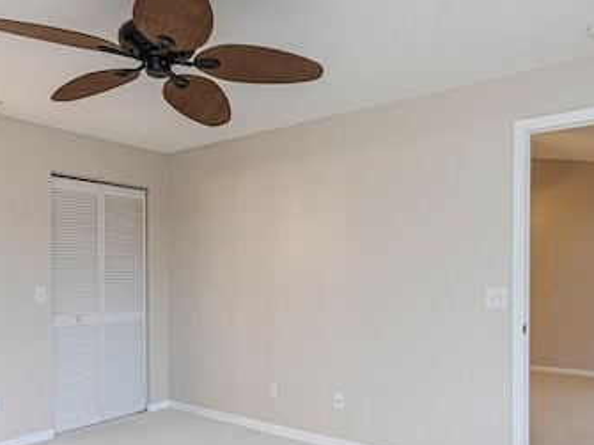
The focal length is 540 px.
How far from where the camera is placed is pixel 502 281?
125 inches

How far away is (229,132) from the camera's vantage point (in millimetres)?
4409

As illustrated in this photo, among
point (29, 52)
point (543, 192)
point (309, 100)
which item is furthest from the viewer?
point (543, 192)

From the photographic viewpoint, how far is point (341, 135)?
394 cm

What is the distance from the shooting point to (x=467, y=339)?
3.28 m

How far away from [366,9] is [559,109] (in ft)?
4.36

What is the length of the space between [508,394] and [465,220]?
1.05 meters

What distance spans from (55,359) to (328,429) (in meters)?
2.18

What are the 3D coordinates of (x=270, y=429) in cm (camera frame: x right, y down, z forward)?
(-21, 164, 414)

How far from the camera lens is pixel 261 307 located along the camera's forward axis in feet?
14.1

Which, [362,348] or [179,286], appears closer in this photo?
[362,348]

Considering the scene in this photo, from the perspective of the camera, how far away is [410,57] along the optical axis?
298 centimetres

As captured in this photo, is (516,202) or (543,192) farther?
(543,192)

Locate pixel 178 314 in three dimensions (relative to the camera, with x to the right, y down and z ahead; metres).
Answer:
(-1.10, 0.86, 4.89)

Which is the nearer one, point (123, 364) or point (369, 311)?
point (369, 311)

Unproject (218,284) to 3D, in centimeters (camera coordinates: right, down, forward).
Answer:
(-67, 54, 460)

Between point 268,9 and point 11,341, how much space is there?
9.63 feet

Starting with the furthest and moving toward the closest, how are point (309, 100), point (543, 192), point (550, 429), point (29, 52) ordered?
1. point (543, 192)
2. point (550, 429)
3. point (309, 100)
4. point (29, 52)

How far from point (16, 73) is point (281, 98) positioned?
1540 mm

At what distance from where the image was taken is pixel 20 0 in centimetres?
230

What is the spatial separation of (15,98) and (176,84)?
181 cm

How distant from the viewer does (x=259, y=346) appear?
4.29m

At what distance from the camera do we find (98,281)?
176 inches
